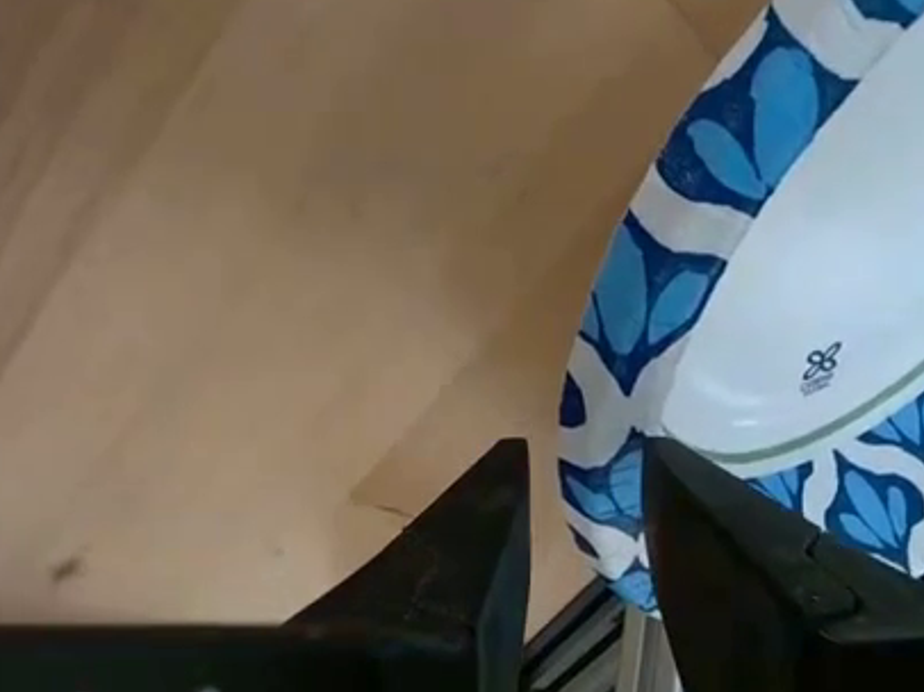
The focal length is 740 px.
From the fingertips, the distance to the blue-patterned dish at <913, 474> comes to 4.0 in.
